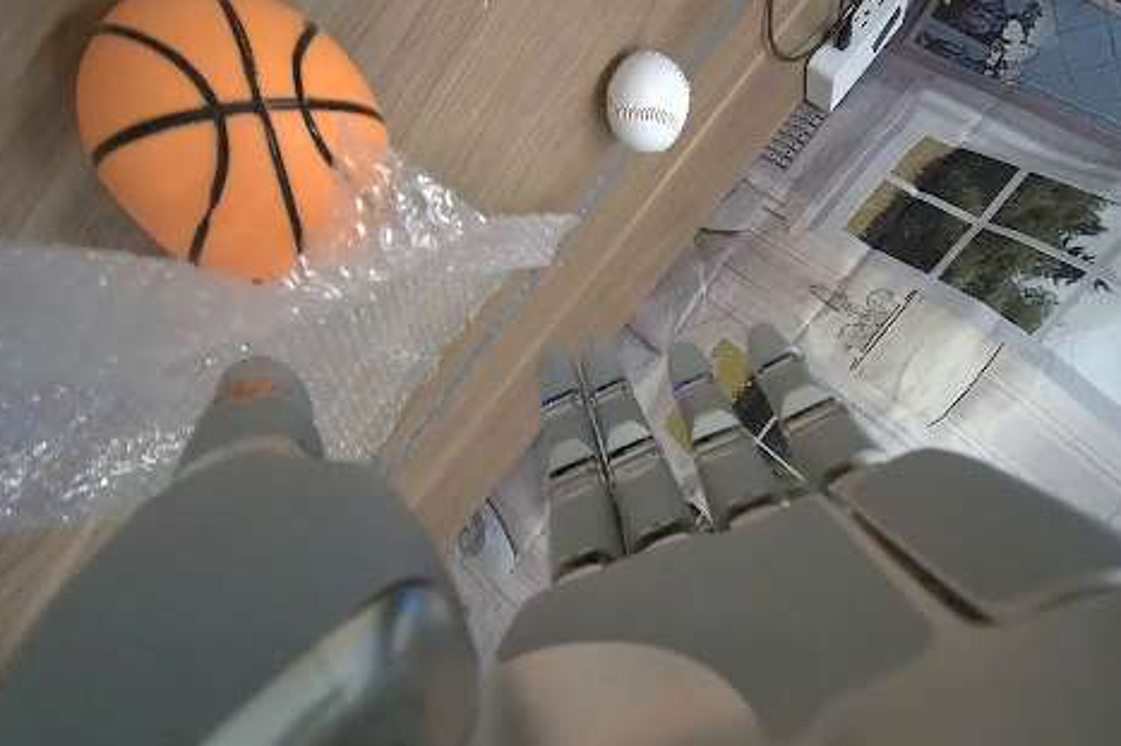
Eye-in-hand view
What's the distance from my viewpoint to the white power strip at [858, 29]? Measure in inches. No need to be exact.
27 inches
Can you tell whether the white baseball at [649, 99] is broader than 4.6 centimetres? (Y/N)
Y
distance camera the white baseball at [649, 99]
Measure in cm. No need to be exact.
45 centimetres
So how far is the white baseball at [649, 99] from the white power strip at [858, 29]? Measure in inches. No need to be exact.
17 inches
